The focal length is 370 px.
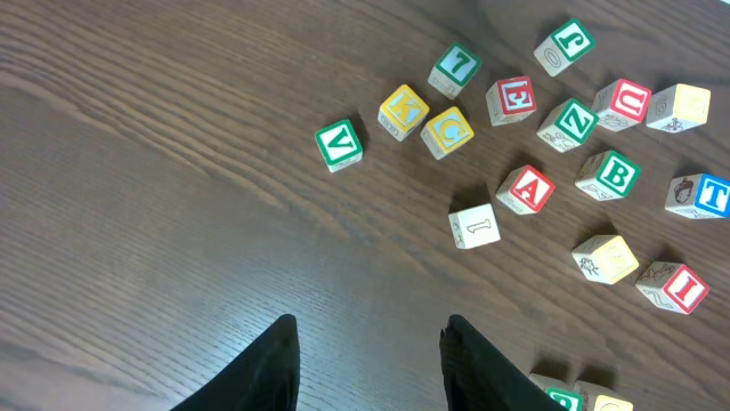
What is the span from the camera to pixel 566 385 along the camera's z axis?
308mm

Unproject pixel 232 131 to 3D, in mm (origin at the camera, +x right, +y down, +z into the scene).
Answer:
(-118, -65, 323)

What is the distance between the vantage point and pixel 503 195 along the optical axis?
1.028 ft

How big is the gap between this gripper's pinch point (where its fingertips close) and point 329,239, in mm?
226

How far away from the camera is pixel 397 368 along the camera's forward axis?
12.28 inches

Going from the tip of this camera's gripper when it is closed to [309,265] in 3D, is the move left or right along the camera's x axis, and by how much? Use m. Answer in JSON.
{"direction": "left", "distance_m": 0.048}

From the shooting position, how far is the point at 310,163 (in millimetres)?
323

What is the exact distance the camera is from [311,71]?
33.0 centimetres

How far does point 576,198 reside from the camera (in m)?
0.330

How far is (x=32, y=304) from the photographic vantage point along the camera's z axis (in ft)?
0.999

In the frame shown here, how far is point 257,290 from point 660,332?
355 mm

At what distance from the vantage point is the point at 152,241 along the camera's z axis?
0.313 m

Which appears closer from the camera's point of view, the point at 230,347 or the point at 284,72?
the point at 230,347

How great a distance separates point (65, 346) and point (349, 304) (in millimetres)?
237

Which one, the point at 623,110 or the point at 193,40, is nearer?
the point at 623,110

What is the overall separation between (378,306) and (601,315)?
19.7cm

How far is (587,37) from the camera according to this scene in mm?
311

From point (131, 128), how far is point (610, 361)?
1.522 ft

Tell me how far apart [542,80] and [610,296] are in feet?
0.665

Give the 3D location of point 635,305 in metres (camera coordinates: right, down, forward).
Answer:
(0.237, 0.088, 0.324)

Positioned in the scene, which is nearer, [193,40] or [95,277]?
[95,277]

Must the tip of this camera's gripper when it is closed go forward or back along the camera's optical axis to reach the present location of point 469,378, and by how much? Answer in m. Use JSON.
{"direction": "back", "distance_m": 0.025}

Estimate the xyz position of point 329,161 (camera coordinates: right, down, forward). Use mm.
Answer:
(-31, -35, 294)

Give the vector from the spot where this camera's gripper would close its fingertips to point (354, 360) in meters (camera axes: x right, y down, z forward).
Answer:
(-0.010, 0.096, 0.216)

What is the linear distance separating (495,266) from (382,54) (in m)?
0.214
